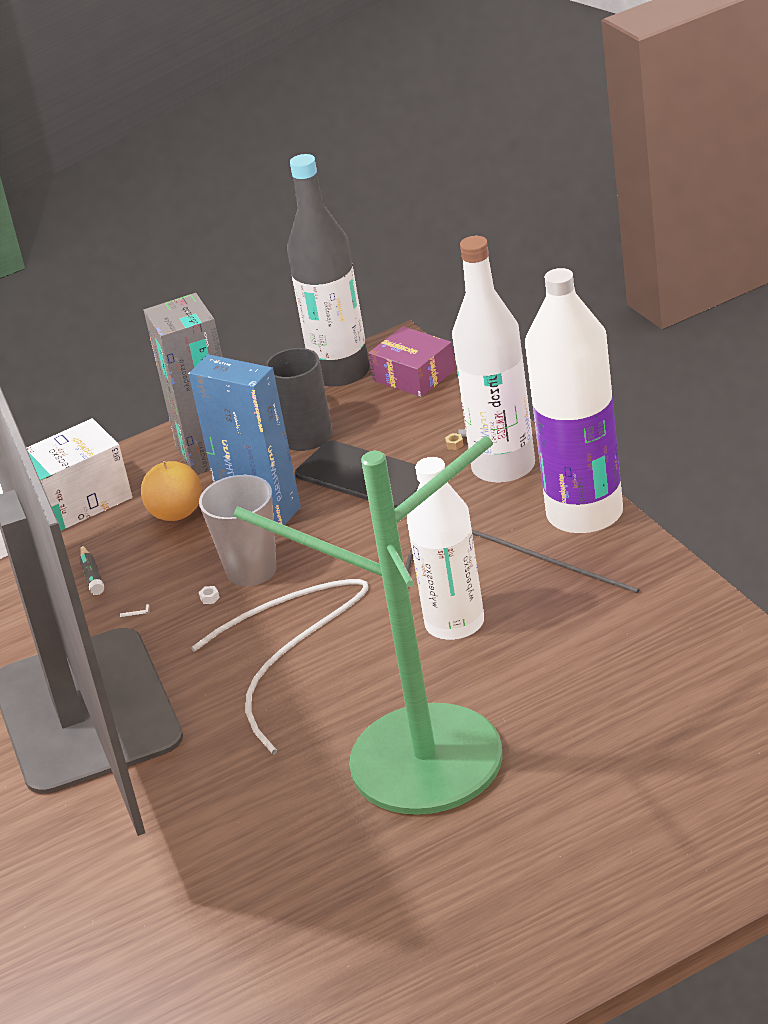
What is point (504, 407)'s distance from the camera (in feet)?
8.604

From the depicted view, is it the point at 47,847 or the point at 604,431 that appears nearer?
the point at 47,847

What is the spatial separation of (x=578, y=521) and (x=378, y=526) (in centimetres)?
49.9

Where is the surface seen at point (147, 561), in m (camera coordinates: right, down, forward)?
(-0.273, 0.057, 2.656)

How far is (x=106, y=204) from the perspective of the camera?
5227mm

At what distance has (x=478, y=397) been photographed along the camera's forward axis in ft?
8.586

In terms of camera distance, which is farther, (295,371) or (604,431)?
(295,371)

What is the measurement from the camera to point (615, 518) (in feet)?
8.501

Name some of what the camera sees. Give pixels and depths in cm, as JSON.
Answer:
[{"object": "nut", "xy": [209, 595], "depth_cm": 257.2}]

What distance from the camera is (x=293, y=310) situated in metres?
4.740

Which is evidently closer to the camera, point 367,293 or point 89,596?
point 89,596

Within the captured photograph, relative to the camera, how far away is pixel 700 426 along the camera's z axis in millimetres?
4210

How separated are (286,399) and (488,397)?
0.893 ft

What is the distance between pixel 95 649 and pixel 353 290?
0.599 m

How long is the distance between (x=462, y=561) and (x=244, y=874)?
41.4cm

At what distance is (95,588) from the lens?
261.1 centimetres

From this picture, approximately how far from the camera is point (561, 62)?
5.480 metres

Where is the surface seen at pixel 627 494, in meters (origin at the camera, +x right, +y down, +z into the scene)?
(0.432, -0.031, 4.076)
